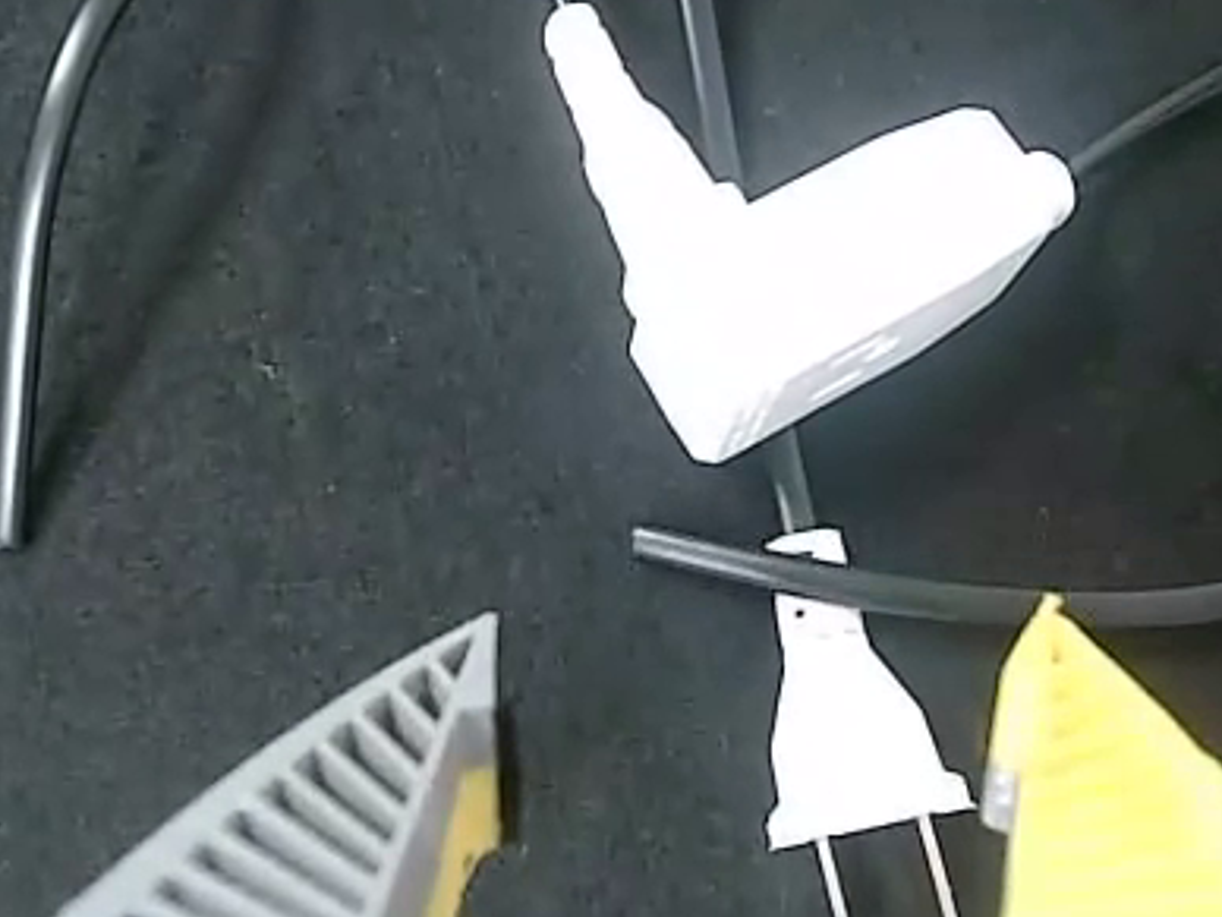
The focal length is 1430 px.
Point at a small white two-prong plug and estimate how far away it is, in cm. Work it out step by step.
Location: (858, 764)
Endpoints: (777, 780), (966, 785)
Size in pixels = √((966 - 777)² + (785 - 780)²) = 189 px
Real size ≈ 2.3 cm
Distance from the camera = focal length · real size / size in pixels = 1430 · 2.3 / 189 = 17.4 cm
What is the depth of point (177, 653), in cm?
19.4
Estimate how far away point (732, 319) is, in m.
0.168
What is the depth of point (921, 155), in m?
0.171
